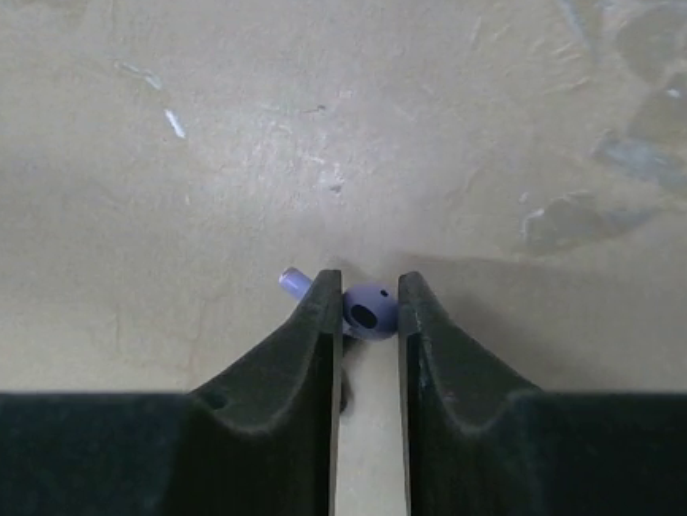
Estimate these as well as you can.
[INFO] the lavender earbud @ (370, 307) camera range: 15.1 cm
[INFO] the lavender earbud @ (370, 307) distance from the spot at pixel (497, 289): 3.7 cm
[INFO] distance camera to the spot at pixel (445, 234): 16.6 cm
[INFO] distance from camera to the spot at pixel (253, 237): 18.3 cm
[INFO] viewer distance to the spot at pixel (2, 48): 19.9 cm
